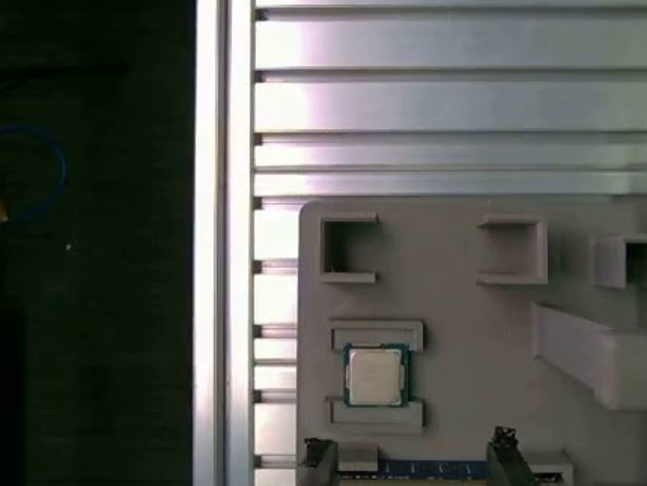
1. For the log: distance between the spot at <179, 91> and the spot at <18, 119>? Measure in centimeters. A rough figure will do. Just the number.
35
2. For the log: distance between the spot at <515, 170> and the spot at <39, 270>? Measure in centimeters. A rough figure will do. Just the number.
117
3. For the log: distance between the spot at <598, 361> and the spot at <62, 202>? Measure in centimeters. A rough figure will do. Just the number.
126
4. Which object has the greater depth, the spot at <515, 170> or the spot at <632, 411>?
spot at <515, 170>
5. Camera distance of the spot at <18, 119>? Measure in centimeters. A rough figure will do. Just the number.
131
